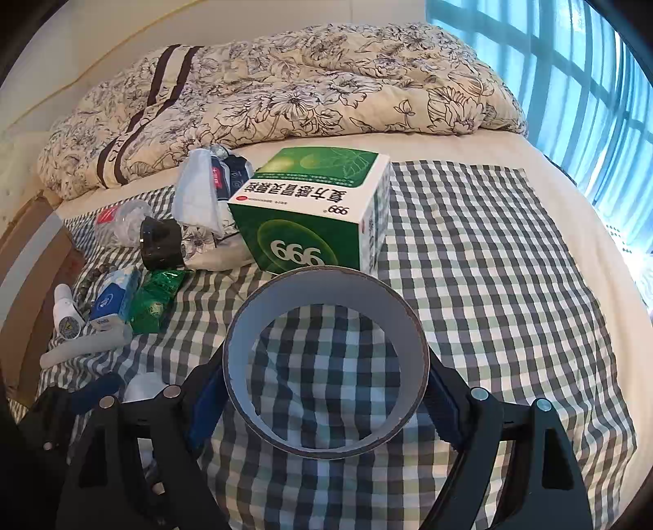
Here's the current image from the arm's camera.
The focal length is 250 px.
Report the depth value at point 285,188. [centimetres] 14.9 cm
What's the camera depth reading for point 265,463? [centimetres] 12.1 cm
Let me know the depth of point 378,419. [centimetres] 13.1 cm
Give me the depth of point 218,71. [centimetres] 58.8 cm
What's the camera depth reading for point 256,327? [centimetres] 11.6 cm
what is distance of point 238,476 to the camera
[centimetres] 11.3 cm
